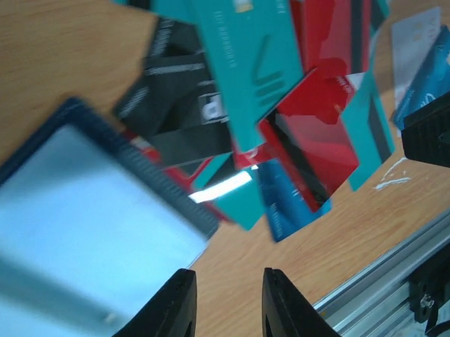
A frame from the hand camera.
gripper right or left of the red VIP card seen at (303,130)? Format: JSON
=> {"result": "left"}
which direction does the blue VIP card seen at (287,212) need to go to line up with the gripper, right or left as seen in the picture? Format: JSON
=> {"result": "left"}
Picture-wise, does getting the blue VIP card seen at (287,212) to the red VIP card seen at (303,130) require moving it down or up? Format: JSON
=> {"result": "up"}
